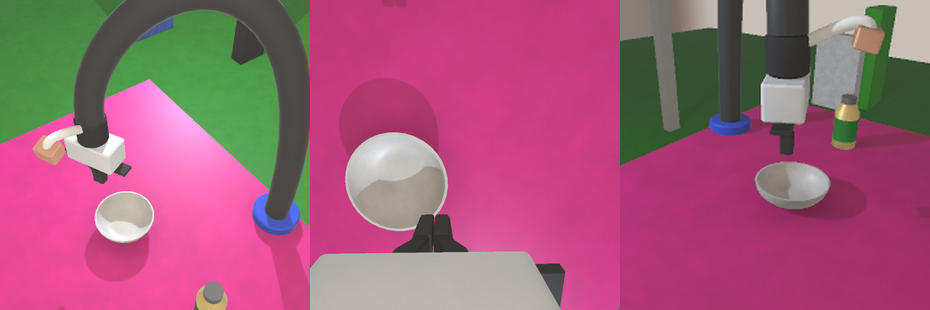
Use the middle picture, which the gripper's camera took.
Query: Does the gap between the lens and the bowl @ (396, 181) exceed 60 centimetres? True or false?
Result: False
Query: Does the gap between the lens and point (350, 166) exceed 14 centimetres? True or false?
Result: True
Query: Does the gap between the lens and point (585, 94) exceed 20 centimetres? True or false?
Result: True
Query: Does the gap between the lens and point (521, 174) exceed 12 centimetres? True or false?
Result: True
